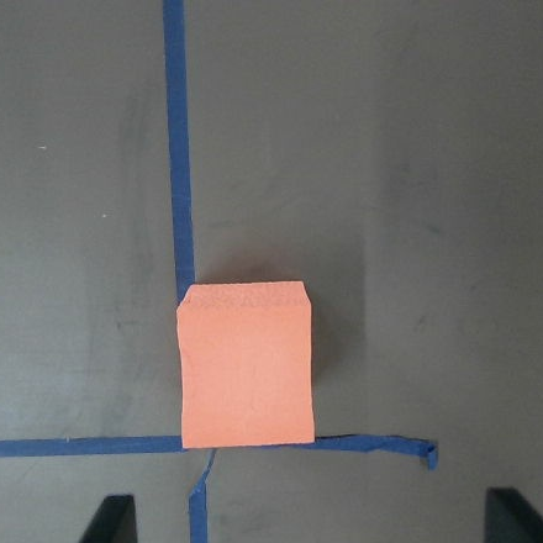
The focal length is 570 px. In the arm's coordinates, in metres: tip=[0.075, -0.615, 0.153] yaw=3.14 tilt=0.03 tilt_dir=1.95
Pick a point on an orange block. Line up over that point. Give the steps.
Orange block: at (243, 333)
Where the gripper would land: (289, 398)
Error right in the picture ≈ -0.020 m
Error up in the picture ≈ 0.029 m
Picture right, in the arm's axes = (cos(yaw), sin(yaw)) = (cos(3.14), sin(3.14)) = (-1.000, 0.002)
Picture up, in the arm's axes = (-sin(yaw), cos(yaw)) = (-0.002, -1.000)
Move = error right * picture right + error up * picture up = -0.020 * (-1.000, 0.002) + 0.029 * (-0.002, -1.000) = (0.020, -0.029) m
Goal = tip + move = (0.075, -0.615) + (0.020, -0.029) = (0.095, -0.644) m
Length of the move = sqrt(0.020^2 + (-0.029)^2) = 0.035 m
Lined up before the move (within 0.02 m)? 0.035 >= 0.02, so no
